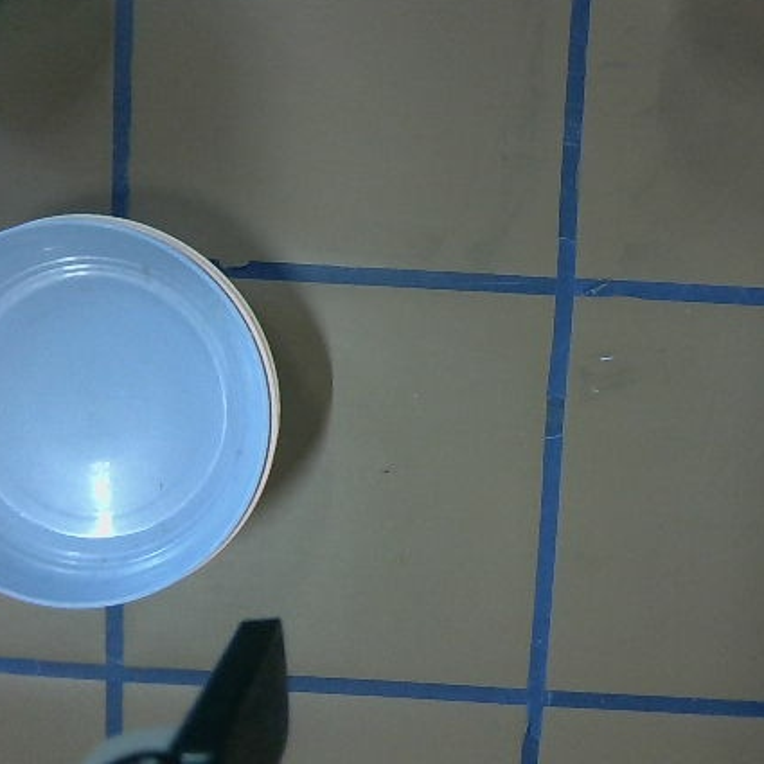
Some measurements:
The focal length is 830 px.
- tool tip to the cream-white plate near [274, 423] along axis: 28 centimetres.
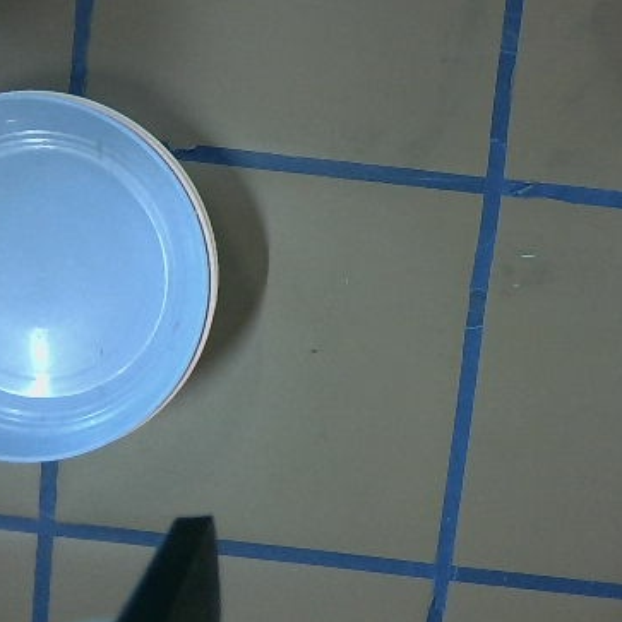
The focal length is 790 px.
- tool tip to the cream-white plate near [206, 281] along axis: 29 centimetres.
